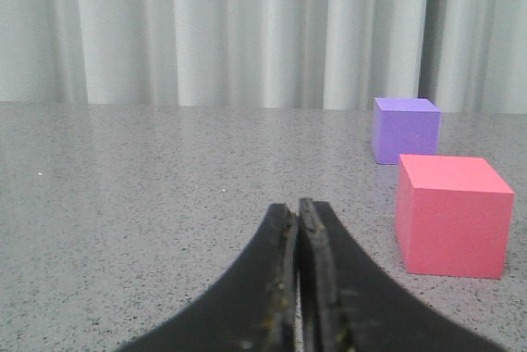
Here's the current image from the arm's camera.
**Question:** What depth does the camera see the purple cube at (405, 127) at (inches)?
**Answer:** 19 in or so.

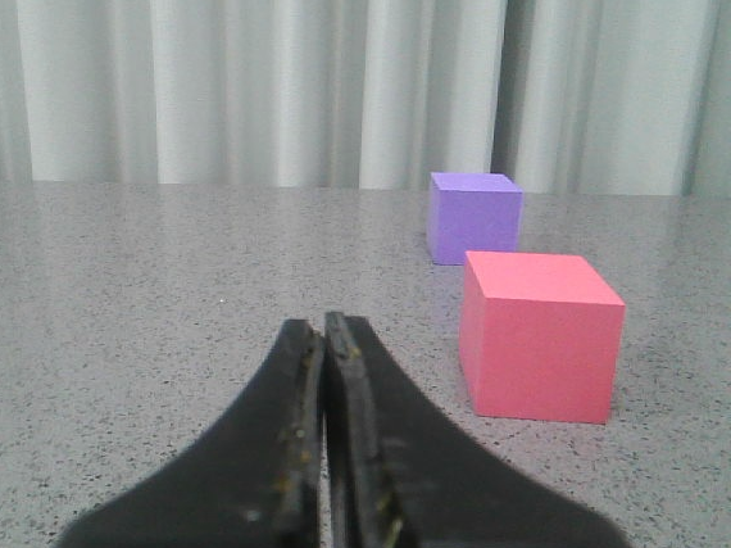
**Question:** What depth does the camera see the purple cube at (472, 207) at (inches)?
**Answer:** 19 in or so.

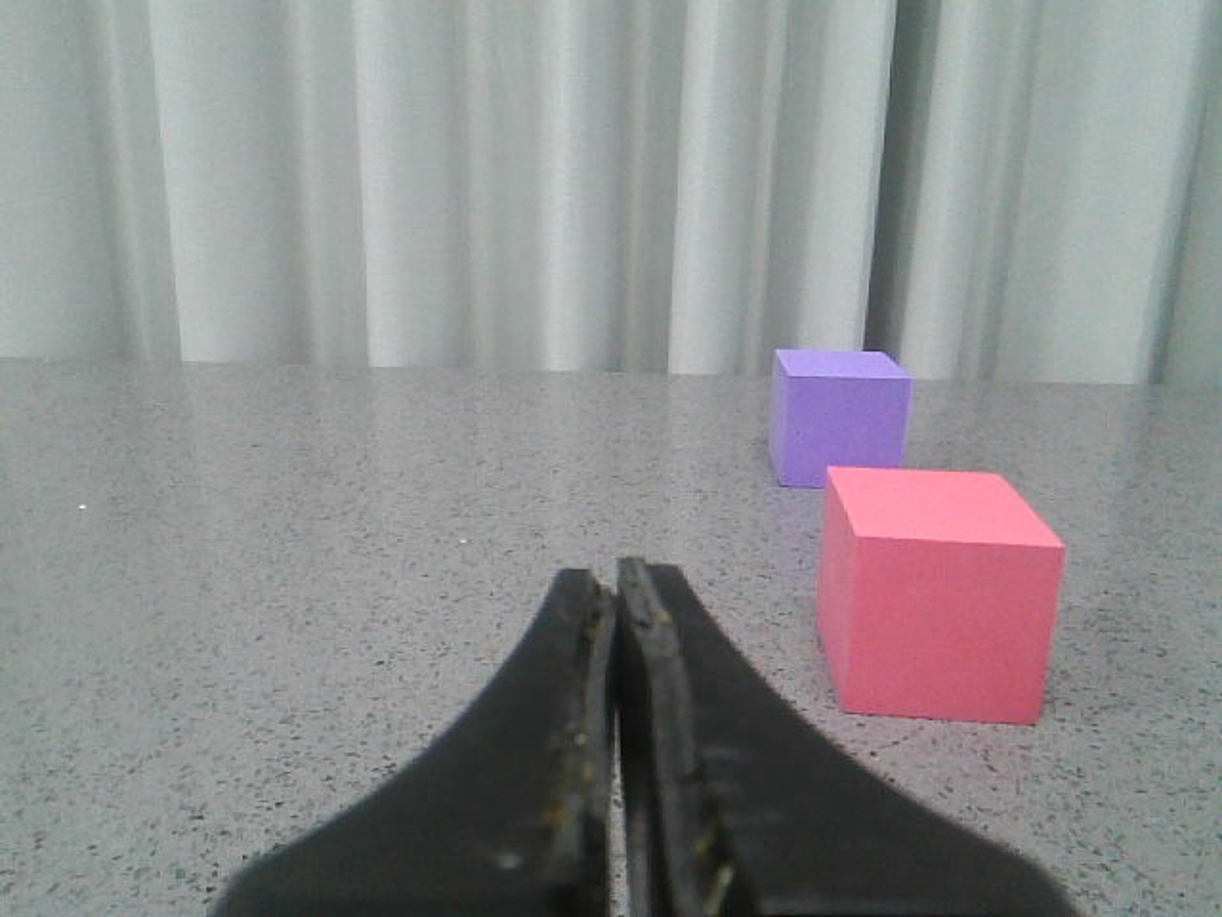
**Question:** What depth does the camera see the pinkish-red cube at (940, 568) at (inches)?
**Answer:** 11 in or so.

